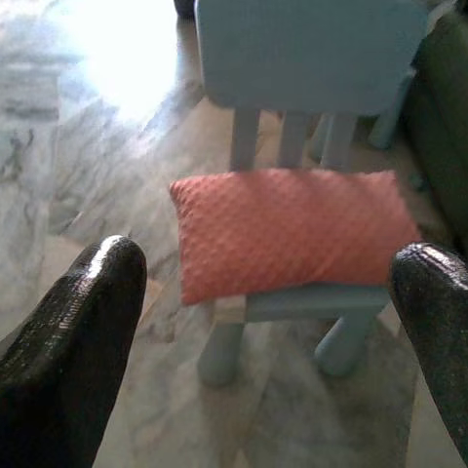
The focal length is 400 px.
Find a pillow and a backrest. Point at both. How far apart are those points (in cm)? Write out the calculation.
Pillow: pixel (266, 229), depth ≈ 64.3 cm
Backrest: pixel (299, 58), depth ≈ 63.9 cm
Gap in the image plane ≈ 28.2 cm
Depth gap = 64.3 - 63.9 = 0.4 cm
Total distance = √(gap in the image plane² + depth gap²) = √(28.2² + 0.4²) = 28.2 cm
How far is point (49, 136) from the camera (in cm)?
130.9
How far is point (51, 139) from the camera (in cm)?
129.6
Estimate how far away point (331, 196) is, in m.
0.711
